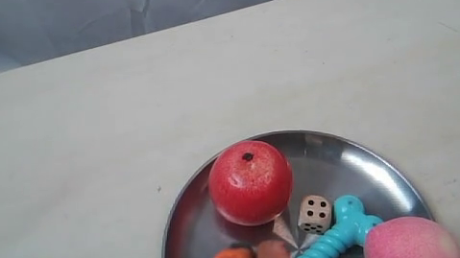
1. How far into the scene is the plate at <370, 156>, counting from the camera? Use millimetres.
~502 mm
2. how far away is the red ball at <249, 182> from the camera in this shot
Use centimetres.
~42.6 cm
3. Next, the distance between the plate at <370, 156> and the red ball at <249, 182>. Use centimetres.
~15.1 cm
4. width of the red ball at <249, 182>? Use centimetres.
~7.9 cm
